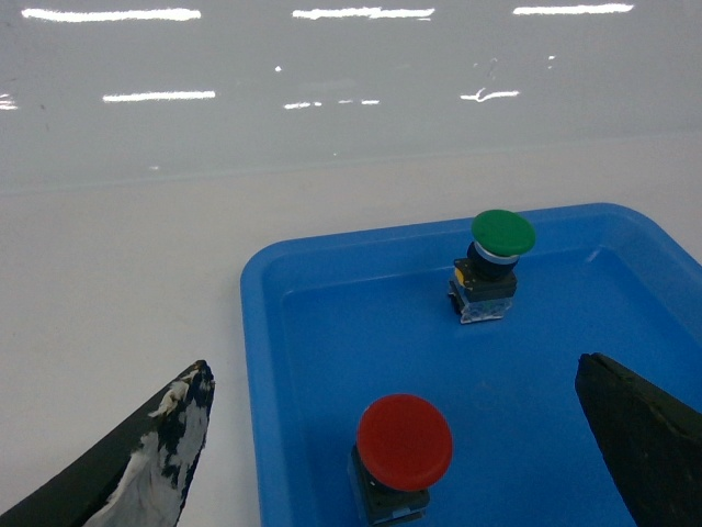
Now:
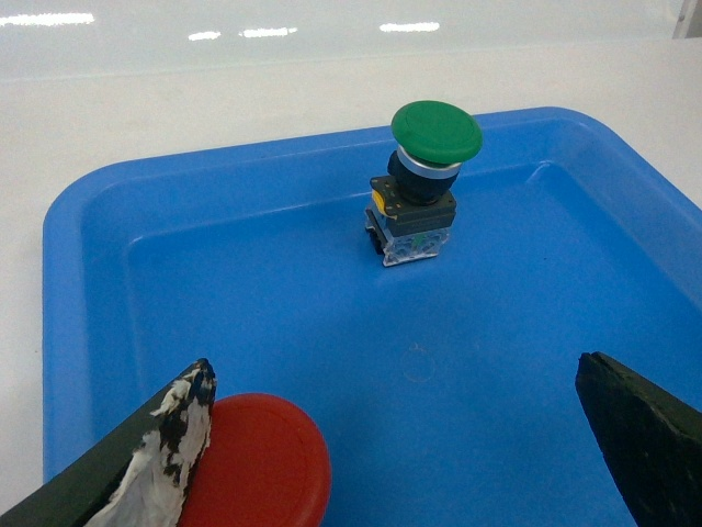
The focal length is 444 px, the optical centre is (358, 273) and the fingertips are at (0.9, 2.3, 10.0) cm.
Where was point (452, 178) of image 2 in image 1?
[513, 264]
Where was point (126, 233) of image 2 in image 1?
[282, 287]
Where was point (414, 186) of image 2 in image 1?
[485, 267]
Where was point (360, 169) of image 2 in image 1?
[445, 250]
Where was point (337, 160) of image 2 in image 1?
[429, 243]
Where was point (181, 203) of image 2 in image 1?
[318, 268]
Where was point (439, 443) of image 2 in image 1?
[497, 454]
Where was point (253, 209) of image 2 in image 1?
[367, 275]
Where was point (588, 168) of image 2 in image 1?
[635, 253]
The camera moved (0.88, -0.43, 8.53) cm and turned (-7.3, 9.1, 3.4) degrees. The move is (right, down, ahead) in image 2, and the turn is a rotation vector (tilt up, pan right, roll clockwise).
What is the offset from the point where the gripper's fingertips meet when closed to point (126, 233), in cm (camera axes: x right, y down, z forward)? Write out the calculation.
Same point in image 1: (282, 287)
Lens distortion: small
With the camera's turn undone = (282, 287) rotated by (7.3, -9.1, -3.4) degrees = (206, 236)
Shift in x = 206 - 126 = 80 px
Pixels from centre = 206 - 358 = -152 px
Depth = (focal length * move right - pixels from centre * move ahead) / shift = (444 * 0.88 - (-152) * 8.53) / 80 = (390.72 - (-1296.56)) / 80 = 1687.28 / 80 = 21.1 cm
Right of the camera = (x - centre x) * depth / focal length = (126 - 358) * 21.1 / 444 = -11.0 cm
Down from the camera = (y - centre y) * depth / focal length = (233 - 273) * 21.1 / 444 = -1.9 cm
From the fingertips = (right, down, depth) - fingertips = (-11.0, -1.9, 21.1) - (0.9, 2.3, 10.0) = (-11.9, -4.2, 11.1) cm
Between the fingers? no
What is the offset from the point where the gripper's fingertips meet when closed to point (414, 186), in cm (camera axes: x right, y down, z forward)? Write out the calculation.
Same point in image 1: (485, 267)
Lens distortion: small
With the camera's turn undone = (485, 267) rotated by (7.3, -9.1, -3.4) degrees = (410, 206)
Shift in y = 206 - 186 = 20 px
Pixels from centre = 206 - 273 = -67 px
Depth = (focal length * move down - pixels from centre * move ahead) / shift = (444 * (-0.43) - (-67) * 8.53) / 20 = (-190.92 - (-571.51)) / 20 = 380.59 / 20 = 19.0 cm
Right of the camera = (x - centre x) * depth / focal length = (414 - 358) * 19.0 / 444 = 2.4 cm
Down from the camera = (y - centre y) * depth / focal length = (186 - 273) * 19.0 / 444 = -3.7 cm
From the fingertips = (right, down, depth) - fingertips = (2.4, -3.7, 19.0) - (0.9, 2.3, 10.0) = (1.5, -6.0, 9.0) cm
Between the fingers? no
